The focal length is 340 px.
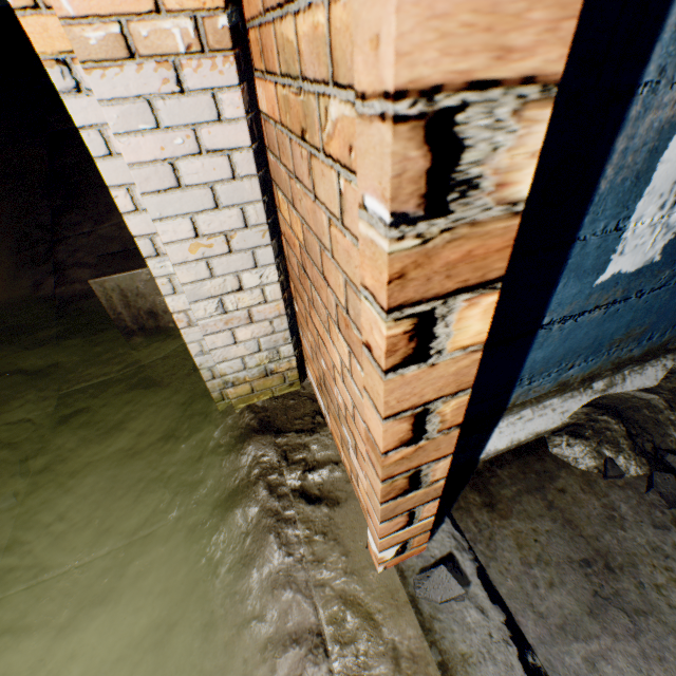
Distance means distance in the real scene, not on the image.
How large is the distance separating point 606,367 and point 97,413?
2.87 meters

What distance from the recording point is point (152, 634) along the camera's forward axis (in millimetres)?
1265

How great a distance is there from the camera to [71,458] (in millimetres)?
1948

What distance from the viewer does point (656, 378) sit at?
162 cm

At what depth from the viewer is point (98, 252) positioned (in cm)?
283

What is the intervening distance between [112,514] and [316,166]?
190 cm

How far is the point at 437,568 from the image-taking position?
1075 mm

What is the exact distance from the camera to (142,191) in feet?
3.30

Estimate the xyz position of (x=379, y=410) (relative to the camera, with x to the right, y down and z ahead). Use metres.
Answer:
(0.07, 0.12, 0.58)

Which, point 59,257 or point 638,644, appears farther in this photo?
point 59,257

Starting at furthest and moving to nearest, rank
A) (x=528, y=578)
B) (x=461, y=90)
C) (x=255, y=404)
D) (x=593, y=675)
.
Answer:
(x=255, y=404) → (x=528, y=578) → (x=593, y=675) → (x=461, y=90)

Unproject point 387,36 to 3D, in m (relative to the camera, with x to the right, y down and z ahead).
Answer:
(0.04, -0.24, 0.27)

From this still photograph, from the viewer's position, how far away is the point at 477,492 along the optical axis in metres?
1.34

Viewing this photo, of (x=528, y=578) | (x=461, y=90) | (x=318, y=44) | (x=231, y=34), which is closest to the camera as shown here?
(x=461, y=90)

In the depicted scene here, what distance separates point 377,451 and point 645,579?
1.15 m

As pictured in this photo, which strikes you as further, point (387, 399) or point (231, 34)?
point (231, 34)

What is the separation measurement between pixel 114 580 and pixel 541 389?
1988mm

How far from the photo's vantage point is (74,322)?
8.45 feet

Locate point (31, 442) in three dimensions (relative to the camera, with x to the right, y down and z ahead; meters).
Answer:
(-2.02, 0.68, 2.22)

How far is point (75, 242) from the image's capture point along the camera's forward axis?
9.39ft

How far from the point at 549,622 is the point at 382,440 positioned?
3.20 feet

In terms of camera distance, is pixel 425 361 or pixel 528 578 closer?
pixel 425 361

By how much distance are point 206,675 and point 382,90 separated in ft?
5.31
